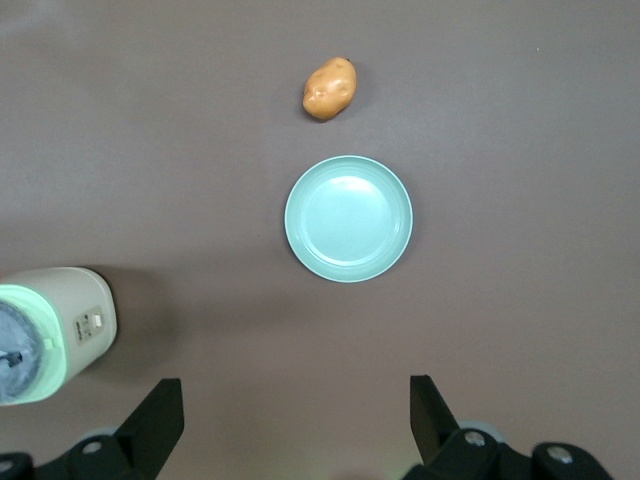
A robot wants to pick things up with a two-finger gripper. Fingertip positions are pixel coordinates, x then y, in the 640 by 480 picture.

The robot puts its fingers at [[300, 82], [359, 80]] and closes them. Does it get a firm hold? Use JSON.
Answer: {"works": true}

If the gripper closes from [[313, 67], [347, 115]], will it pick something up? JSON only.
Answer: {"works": true}

